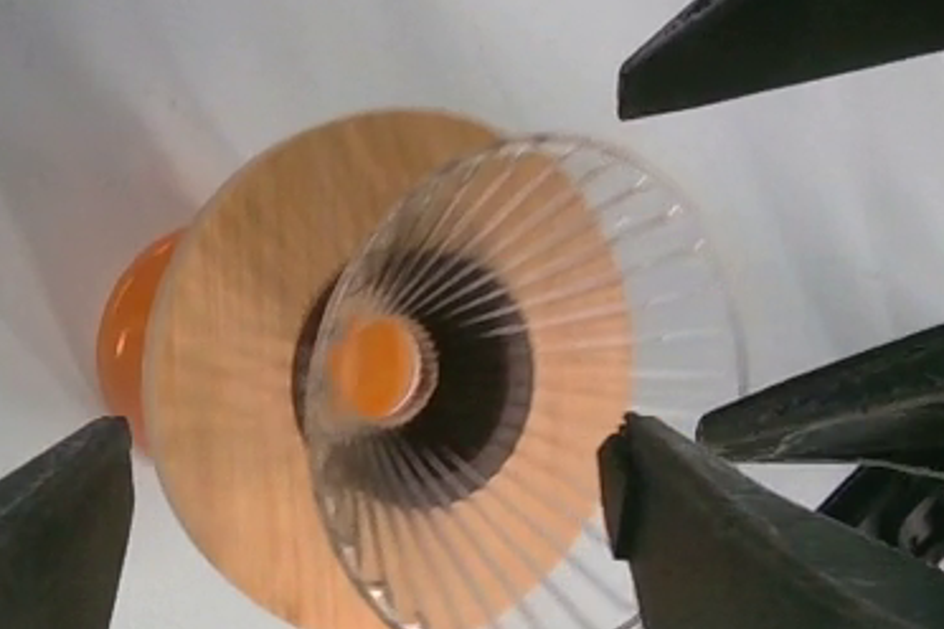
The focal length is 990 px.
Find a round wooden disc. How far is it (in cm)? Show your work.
Pixel: (280, 232)
Edge pixels: (249, 597), (346, 120)
Apparent span = √((346 − 249)² + (597 − 120)²) = 487 px
Physical span ≈ 10.2 cm
Distance from the camera = focal length × physical span ÷ apparent span = 990 × 10.2 ÷ 487 = 20.7 cm
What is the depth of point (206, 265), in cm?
19.7
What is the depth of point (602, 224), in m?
0.23
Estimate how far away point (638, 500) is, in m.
0.14
